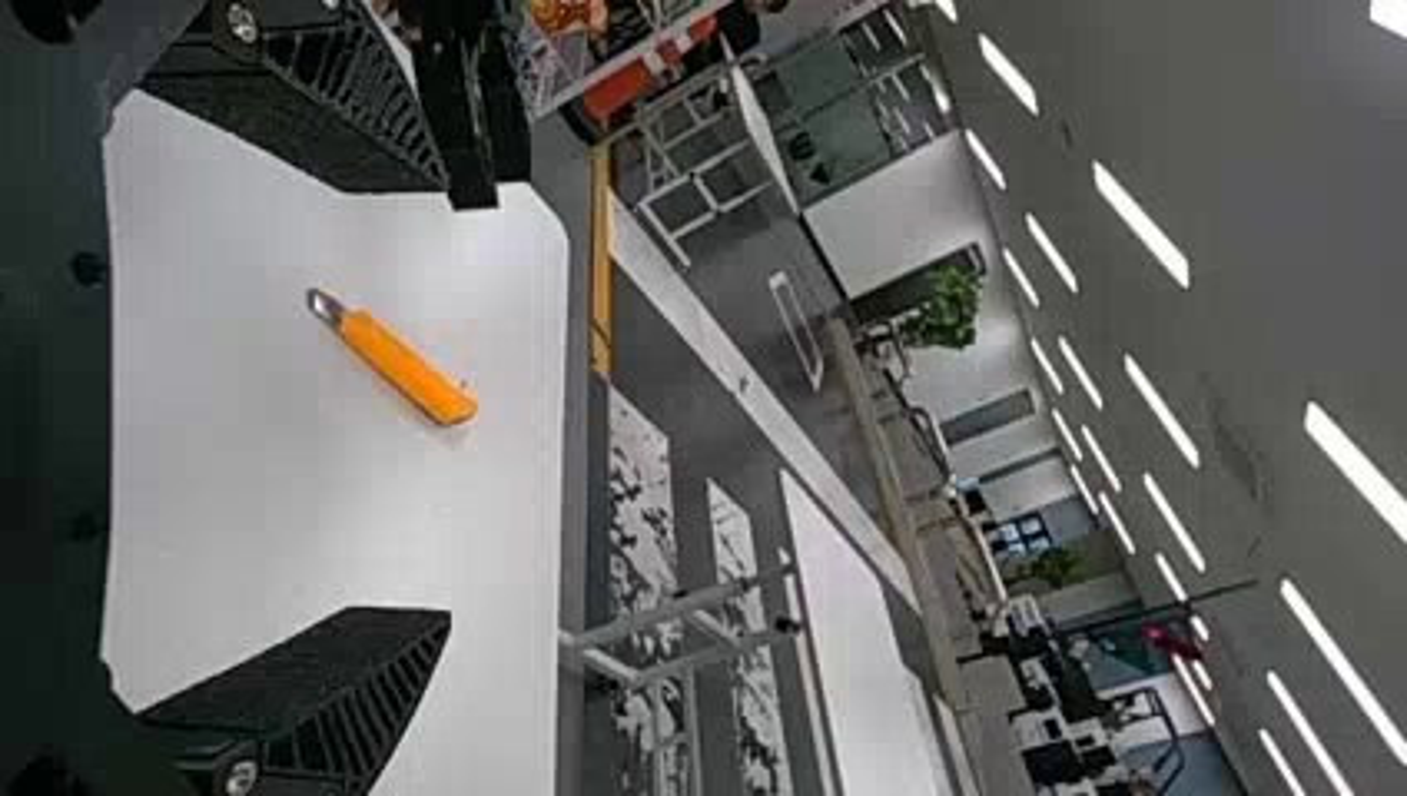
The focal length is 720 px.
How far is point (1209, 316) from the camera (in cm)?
453.5
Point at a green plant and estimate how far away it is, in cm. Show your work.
Pixel: (940, 323)
Edge pixels: (940, 270), (940, 343)
Span in pixels = 343 - 270 = 73 px
Real span ≈ 80.6 cm
Distance = focal length · real span / span in pixels = 720 · 80.6 / 73 = 795.0 cm
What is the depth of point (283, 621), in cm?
39.5
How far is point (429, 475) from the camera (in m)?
0.545
